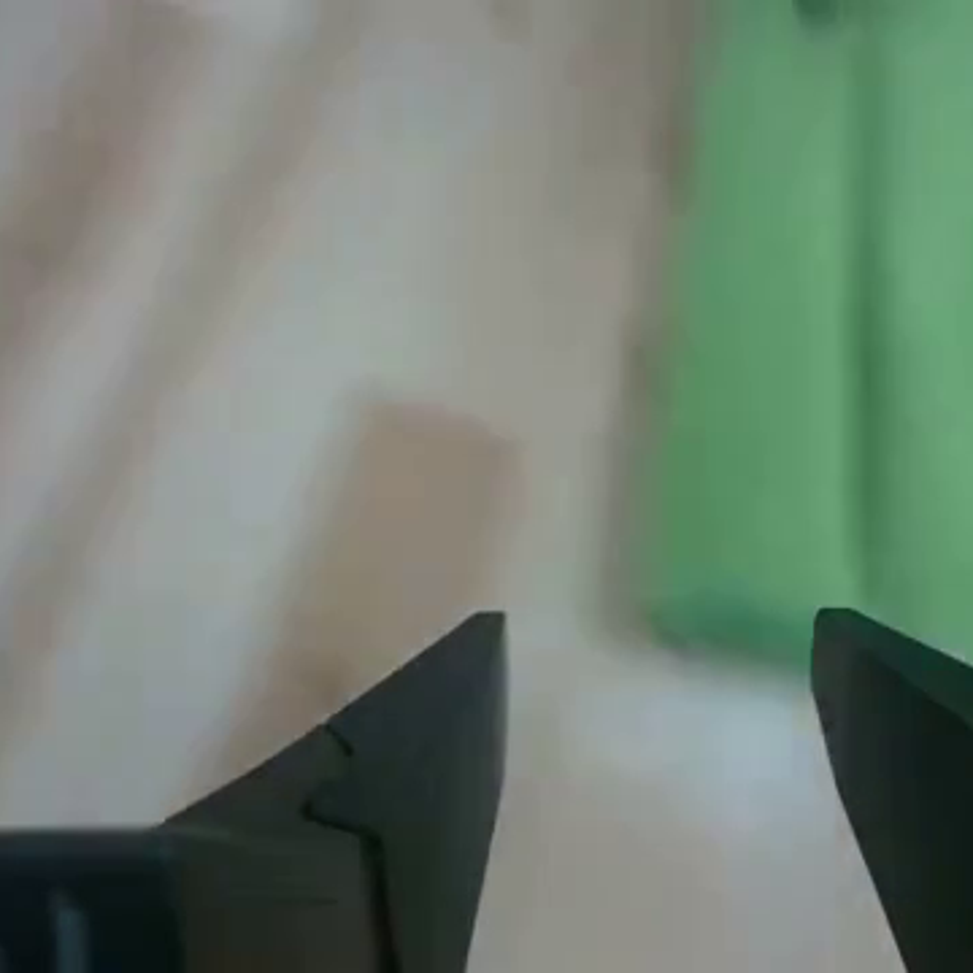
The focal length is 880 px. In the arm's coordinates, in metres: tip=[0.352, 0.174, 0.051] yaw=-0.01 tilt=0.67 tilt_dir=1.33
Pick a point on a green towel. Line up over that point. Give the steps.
Green towel: at (914, 471)
Going straight down, the gripper lands at: (572, 682)
Offset right in the picture: about 0.078 m
Offset up in the picture: about 0.048 m
Picture right, in the arm's axes = (cos(yaw), sin(yaw)) = (cos(-0.01), sin(-0.01)) = (1.000, -0.010)
Picture up, in the arm's axes = (-sin(yaw), cos(yaw)) = (0.010, 1.000)
Move = offset right * picture right + offset up * picture up = 0.078 * (1.000, -0.010) + 0.048 * (0.010, 1.000) = (0.078, 0.047) m
Target = tip + move = (0.352, 0.174) + (0.078, 0.047) = (0.430, 0.221) m
Length of the move = sqrt(0.078^2 + 0.047^2) = 0.091 m
Lined up before the move (within 0.02 m)? 0.091 >= 0.02, so no
